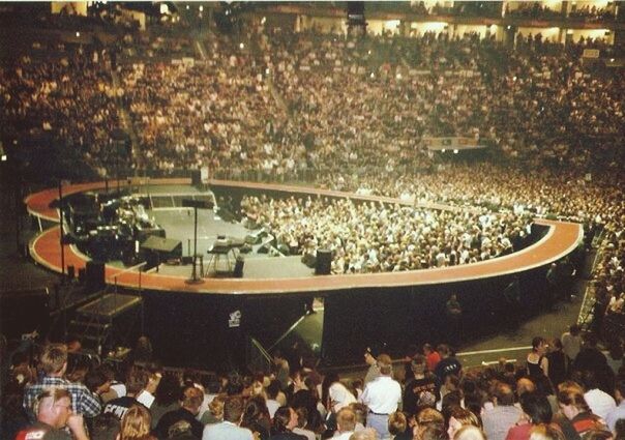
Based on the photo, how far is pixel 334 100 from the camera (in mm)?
30250

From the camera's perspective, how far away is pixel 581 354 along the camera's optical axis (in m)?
6.91

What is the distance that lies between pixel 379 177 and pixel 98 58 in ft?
39.5

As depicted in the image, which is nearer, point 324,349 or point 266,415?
point 266,415

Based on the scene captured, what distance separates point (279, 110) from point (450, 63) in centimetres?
1219

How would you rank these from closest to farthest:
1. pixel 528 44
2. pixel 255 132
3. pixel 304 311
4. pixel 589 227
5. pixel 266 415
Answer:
pixel 266 415 < pixel 304 311 < pixel 589 227 < pixel 255 132 < pixel 528 44

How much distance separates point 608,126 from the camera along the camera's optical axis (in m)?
32.8

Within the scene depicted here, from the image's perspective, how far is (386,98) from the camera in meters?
32.0

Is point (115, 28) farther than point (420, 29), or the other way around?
point (420, 29)

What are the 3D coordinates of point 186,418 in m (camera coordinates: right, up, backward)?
(-0.85, -1.35, -4.52)

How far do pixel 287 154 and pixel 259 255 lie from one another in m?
10.5

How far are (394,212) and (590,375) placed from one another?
511 inches

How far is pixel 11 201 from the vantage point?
17.4 metres

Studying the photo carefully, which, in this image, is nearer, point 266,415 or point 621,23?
point 266,415

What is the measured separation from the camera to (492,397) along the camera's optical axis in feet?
17.4

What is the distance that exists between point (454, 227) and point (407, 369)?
9398 mm

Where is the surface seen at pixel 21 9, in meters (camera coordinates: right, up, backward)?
(-11.13, 8.02, -25.39)

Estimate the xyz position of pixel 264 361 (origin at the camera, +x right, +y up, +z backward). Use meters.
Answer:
(-0.79, -2.34, -10.96)

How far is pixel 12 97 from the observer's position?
21.4m

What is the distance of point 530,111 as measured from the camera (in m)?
33.8

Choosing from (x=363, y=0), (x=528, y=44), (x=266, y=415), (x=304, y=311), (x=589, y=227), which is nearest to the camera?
(x=266, y=415)

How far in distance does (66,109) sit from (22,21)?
20.2 ft

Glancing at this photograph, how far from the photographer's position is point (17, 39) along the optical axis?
25031 millimetres
